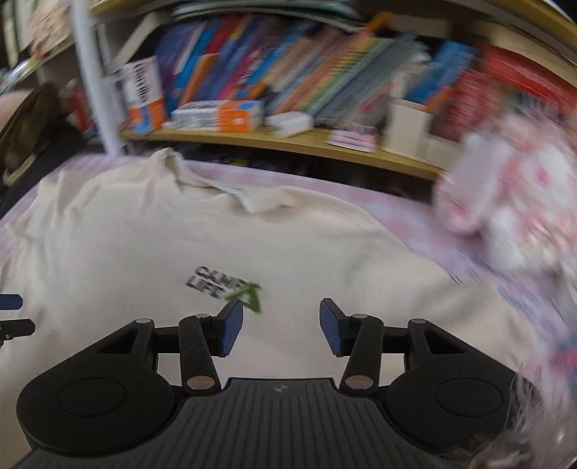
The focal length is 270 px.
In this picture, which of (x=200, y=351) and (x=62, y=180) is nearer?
(x=200, y=351)

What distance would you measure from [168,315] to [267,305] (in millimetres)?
94

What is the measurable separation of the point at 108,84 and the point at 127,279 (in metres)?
0.424

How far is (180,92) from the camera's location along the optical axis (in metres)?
0.433

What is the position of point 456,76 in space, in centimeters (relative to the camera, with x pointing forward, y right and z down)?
(26.3, 25.0, -22.8)

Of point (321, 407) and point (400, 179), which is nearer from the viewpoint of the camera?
point (321, 407)

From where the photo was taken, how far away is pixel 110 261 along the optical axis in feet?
0.909

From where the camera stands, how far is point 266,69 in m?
0.363

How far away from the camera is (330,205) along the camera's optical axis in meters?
0.331

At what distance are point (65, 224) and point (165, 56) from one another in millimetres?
353

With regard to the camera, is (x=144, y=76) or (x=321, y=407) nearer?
(x=321, y=407)

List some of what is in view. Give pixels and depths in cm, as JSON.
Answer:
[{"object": "logo", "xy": [224, 285], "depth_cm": 25.0}, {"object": "shirt", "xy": [144, 253], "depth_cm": 28.3}]

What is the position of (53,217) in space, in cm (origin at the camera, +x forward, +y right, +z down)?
(35.3, -39.9, -3.9)

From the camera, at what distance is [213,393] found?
5.4cm

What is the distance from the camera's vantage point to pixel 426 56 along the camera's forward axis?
27.1 cm

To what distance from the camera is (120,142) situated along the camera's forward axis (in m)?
0.481

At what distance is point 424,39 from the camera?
28.4 cm

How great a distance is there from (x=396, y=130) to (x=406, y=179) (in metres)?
0.077
